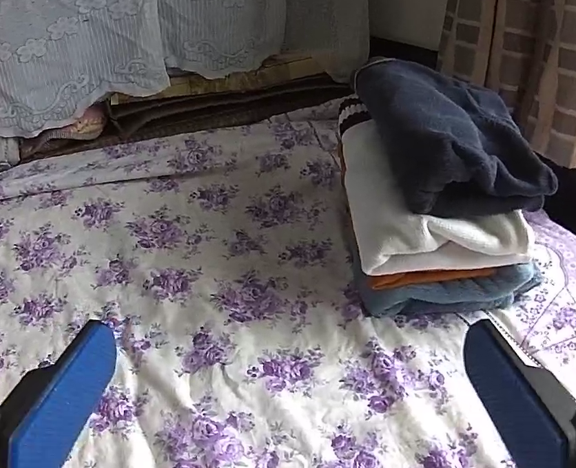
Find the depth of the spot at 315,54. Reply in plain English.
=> From the look of it, the spot at 315,54 is 30.6in from the camera.
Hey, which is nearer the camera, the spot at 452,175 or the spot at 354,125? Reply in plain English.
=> Checking the spot at 452,175 against the spot at 354,125, the one with less depth is the spot at 452,175.
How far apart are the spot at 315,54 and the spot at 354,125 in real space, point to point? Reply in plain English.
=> The spot at 315,54 and the spot at 354,125 are 16.3in apart.
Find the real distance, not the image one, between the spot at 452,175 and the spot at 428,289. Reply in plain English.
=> The estimated distance from the spot at 428,289 to the spot at 452,175 is 4.8in.
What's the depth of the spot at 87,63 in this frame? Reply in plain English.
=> The picture puts the spot at 87,63 at a depth of 23.0in.
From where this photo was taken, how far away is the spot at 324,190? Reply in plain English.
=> From the viewpoint of this photo, the spot at 324,190 is 22.6in away.
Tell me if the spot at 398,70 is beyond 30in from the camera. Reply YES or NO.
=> NO
